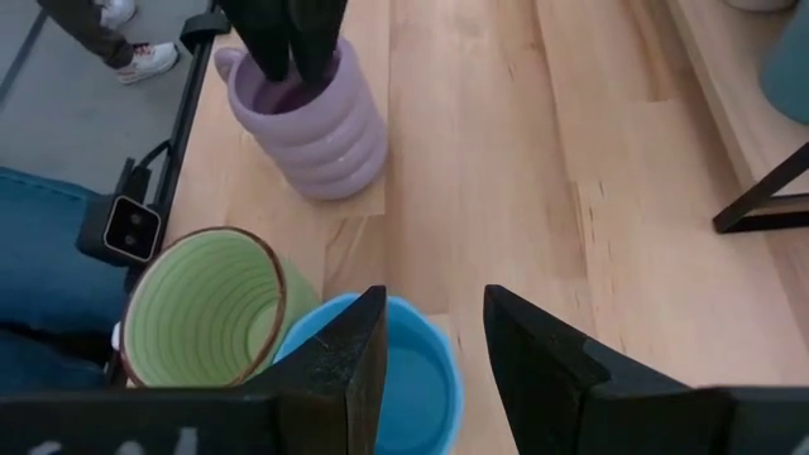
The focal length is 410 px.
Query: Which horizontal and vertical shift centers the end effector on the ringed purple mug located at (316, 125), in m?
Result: left: 0.062 metres, up: 0.028 metres
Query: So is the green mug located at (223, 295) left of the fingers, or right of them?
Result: left
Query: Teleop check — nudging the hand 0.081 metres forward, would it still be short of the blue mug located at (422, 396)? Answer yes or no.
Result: yes
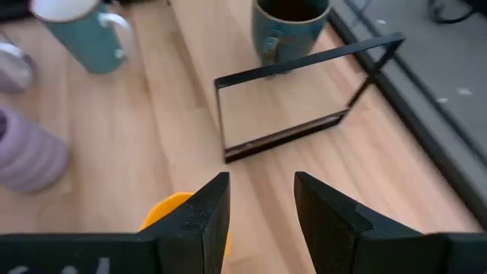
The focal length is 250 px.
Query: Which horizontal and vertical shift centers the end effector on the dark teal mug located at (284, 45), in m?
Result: right: 0.044 metres, up: 0.057 metres
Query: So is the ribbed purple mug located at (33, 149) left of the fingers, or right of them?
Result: left
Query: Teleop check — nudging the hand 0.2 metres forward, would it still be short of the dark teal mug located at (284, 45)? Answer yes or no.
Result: yes
